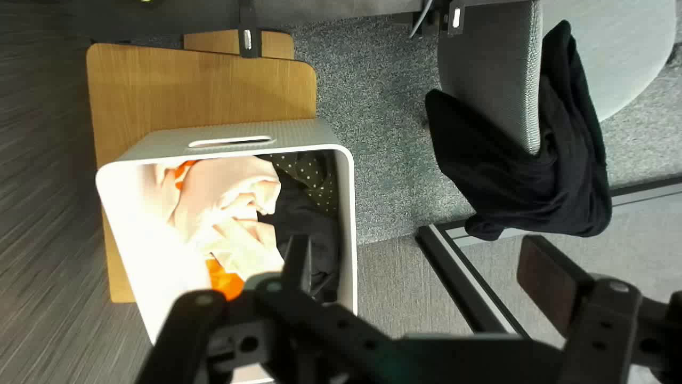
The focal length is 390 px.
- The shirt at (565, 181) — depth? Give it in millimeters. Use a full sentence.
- Measured from the camera, the shirt at (565, 181) is 552 millimetres away.
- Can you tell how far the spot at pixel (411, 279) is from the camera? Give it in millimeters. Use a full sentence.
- The camera is separated from the spot at pixel (411, 279) by 1710 millimetres.
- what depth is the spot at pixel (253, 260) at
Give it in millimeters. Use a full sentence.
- The depth of the spot at pixel (253, 260) is 548 millimetres.
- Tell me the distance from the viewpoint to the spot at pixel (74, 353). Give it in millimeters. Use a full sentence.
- The distance from the camera to the spot at pixel (74, 353) is 690 millimetres.
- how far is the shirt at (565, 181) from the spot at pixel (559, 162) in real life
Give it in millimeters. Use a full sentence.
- From the spot at pixel (559, 162) to the shirt at (565, 181) it is 29 millimetres.
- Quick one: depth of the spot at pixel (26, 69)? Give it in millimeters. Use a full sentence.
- The spot at pixel (26, 69) is at a depth of 646 millimetres.
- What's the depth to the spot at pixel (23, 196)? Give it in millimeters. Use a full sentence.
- The spot at pixel (23, 196) lies at roughly 605 millimetres from the camera.
